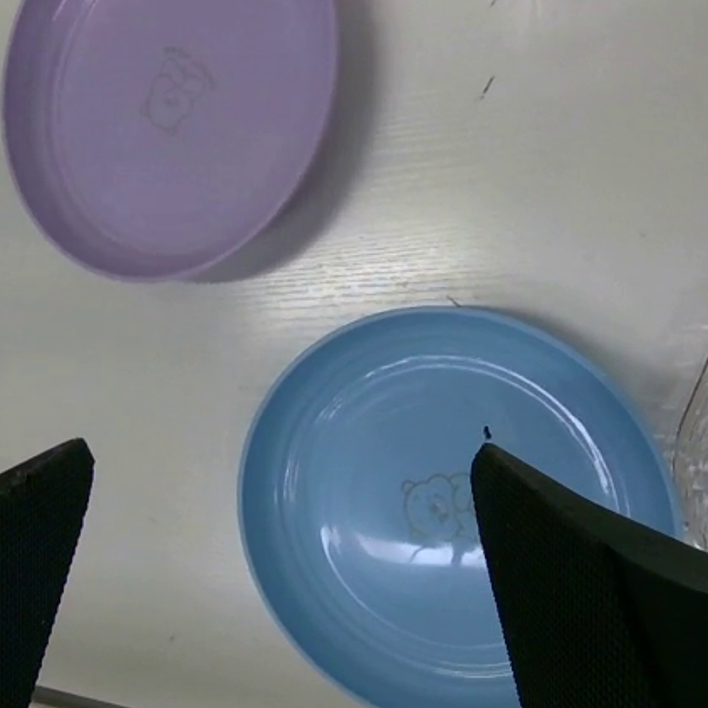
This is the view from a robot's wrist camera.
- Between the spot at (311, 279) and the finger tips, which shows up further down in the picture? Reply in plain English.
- In the picture, the finger tips appear further down.
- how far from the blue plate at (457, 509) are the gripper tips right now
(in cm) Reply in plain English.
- Straight-line range from the fingertips to the blue plate at (457, 509): 18.7 centimeters.
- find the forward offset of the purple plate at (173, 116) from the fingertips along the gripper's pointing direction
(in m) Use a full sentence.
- In the gripper's forward direction, the gap from the tips to the purple plate at (173, 116) measures 0.249 meters.
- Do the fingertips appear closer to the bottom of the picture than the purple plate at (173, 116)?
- Yes.
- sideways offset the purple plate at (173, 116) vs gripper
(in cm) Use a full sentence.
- For the fingers to line up with the purple plate at (173, 116), the hand should shift 6.6 centimeters to the left.
